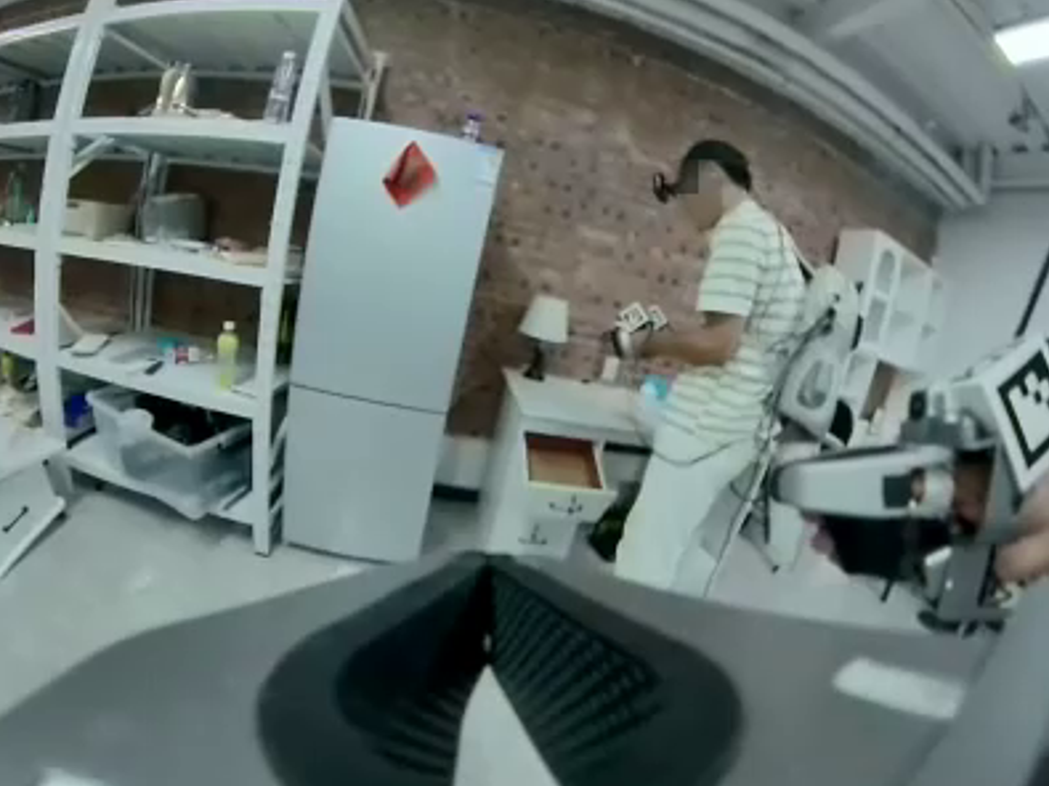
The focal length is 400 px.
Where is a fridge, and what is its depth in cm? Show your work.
Position in the image: (386, 333)
Endpoints: (295, 324), (461, 360)
Apparent span = √((461 - 295)² + (360 - 324)²) = 170 px
Real span ≈ 54.1 cm
Depth = focal length × real span / apparent span = 400 × 54.1 / 170 = 127.3 cm
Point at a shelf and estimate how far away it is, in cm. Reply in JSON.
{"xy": [131, 224], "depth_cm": 151.9}
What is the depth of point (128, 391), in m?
1.296
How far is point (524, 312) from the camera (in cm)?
189.6
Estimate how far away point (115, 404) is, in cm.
122.4
